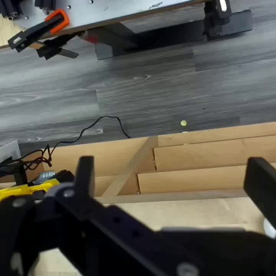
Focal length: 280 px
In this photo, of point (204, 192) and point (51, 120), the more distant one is point (51, 120).
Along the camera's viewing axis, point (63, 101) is 5.0 feet out.
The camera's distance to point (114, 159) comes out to 4.3 feet.
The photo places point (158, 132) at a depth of 4.7 feet.
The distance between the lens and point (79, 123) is 5.0 feet.
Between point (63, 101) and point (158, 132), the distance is 1.8 feet.
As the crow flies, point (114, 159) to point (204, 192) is 2.8 feet.
